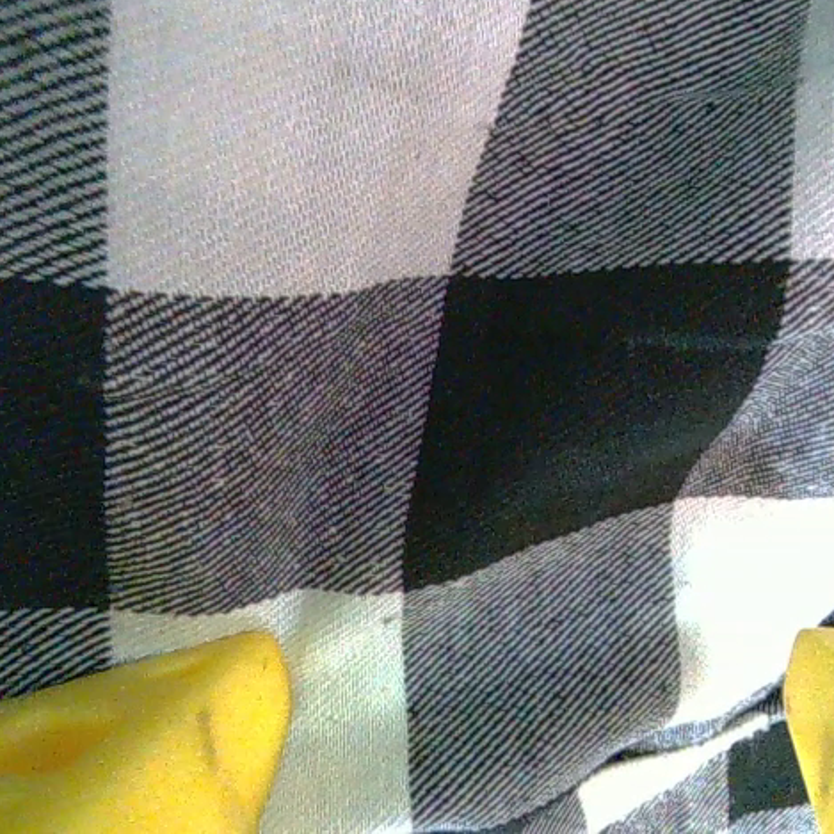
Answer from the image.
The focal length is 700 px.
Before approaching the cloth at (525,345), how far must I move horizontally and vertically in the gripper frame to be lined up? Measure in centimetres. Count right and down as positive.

[-0.1, -4.2]

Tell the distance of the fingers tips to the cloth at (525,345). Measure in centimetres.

4.3

